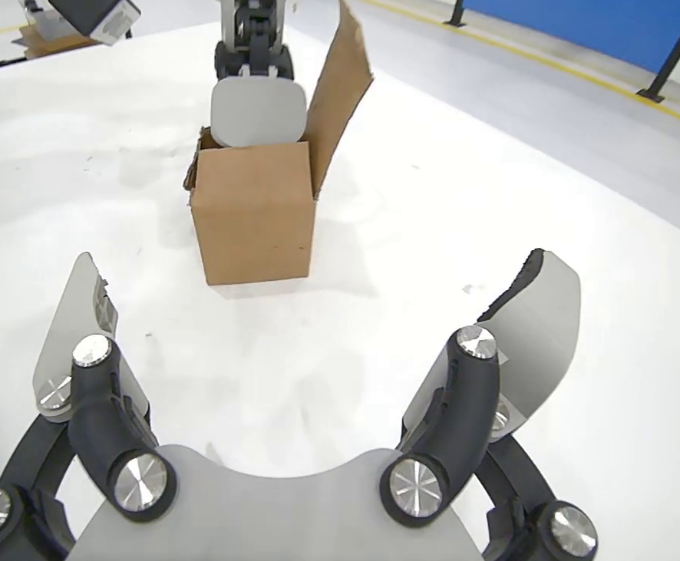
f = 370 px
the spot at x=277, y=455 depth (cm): 21.5
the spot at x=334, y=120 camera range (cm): 21.4
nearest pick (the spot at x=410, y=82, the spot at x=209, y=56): spot at x=209, y=56
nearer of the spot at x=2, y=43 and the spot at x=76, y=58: spot at x=76, y=58
